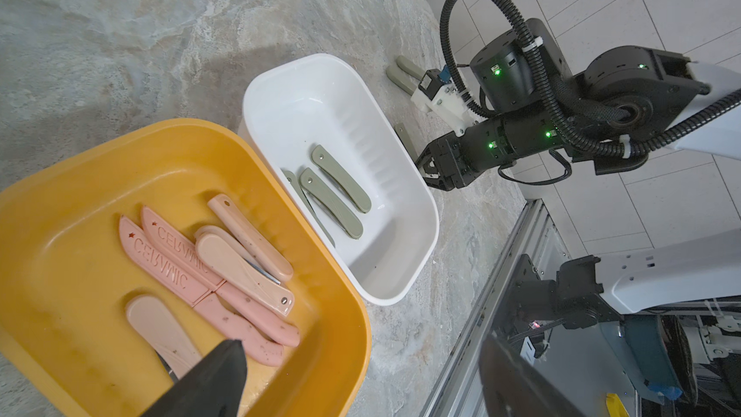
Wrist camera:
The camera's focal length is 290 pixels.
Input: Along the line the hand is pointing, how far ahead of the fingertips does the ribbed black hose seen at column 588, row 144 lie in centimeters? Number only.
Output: 18.9
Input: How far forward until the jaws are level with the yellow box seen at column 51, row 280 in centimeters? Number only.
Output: 7.9
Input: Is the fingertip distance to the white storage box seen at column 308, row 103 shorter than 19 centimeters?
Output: no
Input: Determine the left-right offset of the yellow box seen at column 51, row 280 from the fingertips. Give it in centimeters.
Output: 20.5 left
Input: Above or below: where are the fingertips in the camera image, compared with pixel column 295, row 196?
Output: below
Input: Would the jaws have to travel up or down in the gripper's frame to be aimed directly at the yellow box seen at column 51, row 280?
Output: down
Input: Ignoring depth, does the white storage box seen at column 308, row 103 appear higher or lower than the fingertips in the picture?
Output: higher
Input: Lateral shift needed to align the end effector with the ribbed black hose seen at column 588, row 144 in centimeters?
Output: 20.3 right
